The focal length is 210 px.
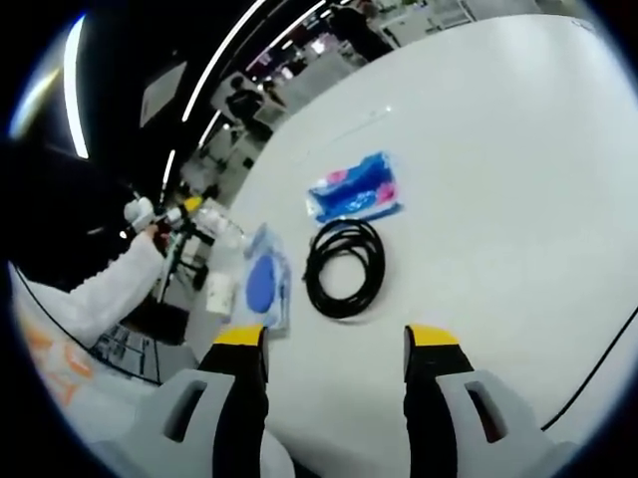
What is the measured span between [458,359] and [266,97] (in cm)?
314.3

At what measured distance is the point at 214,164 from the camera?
159.46 inches

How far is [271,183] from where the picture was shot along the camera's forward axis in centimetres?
58.8

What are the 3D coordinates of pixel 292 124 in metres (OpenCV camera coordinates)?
(-0.174, -0.492, 0.864)

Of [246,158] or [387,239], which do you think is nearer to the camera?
[387,239]

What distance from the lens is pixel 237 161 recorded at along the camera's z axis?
404.9 centimetres

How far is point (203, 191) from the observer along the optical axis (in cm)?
418.8

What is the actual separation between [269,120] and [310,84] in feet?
6.456

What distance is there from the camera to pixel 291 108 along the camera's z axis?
1045mm

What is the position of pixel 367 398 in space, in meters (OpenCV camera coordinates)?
(0.032, 0.147, 0.141)

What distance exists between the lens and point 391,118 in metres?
0.340

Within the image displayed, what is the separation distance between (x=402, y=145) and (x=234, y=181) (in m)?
4.667

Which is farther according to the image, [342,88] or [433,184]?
[342,88]

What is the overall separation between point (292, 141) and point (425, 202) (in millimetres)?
601

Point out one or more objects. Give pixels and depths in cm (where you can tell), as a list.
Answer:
- white sleeve [99, 289]
- blue-and-white snack packet [355, 190]: 27.3 cm

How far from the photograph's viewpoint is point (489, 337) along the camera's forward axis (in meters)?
0.107

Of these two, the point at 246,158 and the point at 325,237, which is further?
the point at 246,158

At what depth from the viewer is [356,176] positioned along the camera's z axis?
0.262 m
